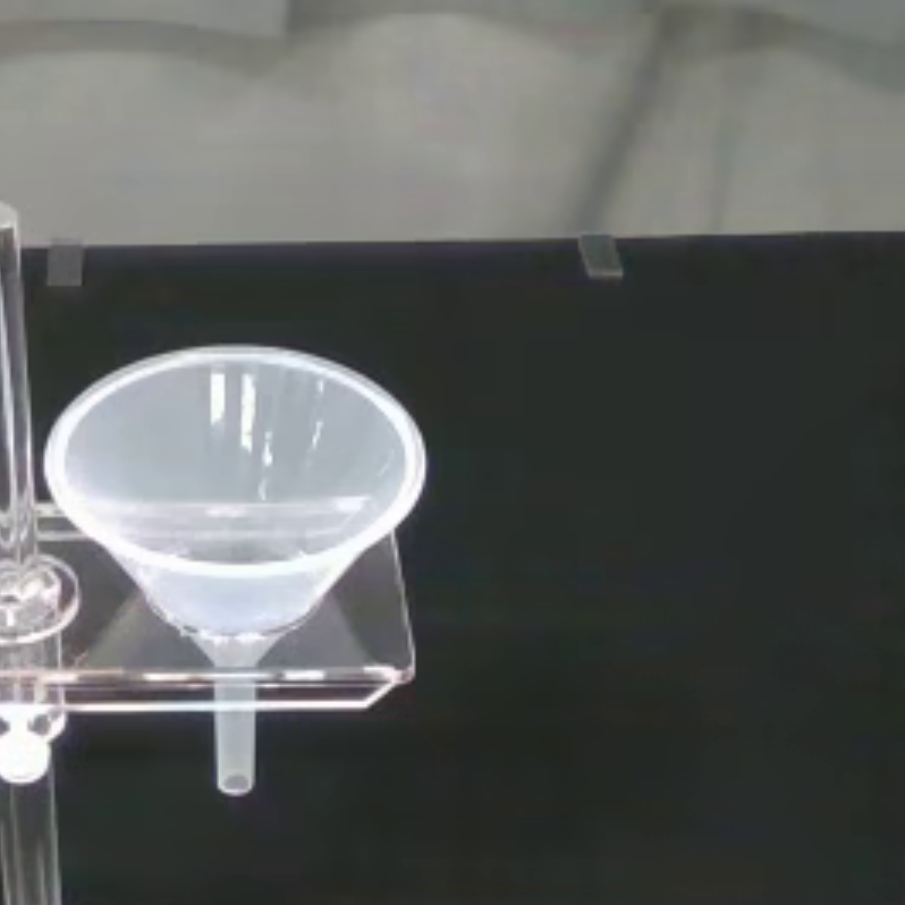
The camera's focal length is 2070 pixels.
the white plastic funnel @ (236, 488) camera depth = 518 millimetres.
